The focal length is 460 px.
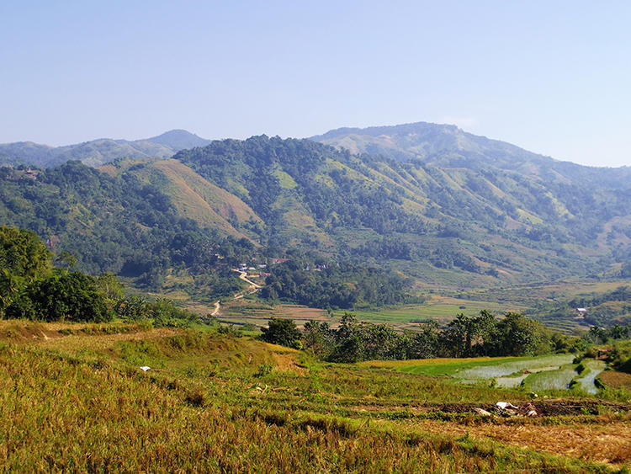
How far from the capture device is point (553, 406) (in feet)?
61.4

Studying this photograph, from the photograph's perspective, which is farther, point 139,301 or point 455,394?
point 139,301

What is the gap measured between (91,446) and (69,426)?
1.21m

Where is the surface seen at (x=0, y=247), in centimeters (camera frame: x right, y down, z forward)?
(-4244, 136, 6244)

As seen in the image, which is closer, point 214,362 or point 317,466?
point 317,466

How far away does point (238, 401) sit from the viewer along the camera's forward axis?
644 inches

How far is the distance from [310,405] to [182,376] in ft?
22.8

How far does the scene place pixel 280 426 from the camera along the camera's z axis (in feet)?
41.4

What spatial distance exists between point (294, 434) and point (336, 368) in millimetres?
29667

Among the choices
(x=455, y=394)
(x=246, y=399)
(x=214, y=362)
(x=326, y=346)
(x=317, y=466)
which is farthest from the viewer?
(x=326, y=346)

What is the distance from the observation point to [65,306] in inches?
1654

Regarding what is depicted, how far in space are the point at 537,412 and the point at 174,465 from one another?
14184 mm

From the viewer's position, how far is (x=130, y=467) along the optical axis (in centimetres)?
955

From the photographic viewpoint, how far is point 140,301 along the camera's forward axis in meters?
77.9

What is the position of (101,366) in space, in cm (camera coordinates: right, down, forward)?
(-837, 506, 1811)

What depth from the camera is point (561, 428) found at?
48.1ft

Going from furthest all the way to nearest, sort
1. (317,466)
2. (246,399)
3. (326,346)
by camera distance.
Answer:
(326,346)
(246,399)
(317,466)

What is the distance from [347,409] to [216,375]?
34.1 ft

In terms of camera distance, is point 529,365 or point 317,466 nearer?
point 317,466

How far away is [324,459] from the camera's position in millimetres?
10250

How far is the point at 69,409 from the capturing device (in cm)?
1217

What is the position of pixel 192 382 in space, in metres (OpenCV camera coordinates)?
(-4.88, 5.76, 18.36)

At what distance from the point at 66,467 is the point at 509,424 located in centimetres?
1282
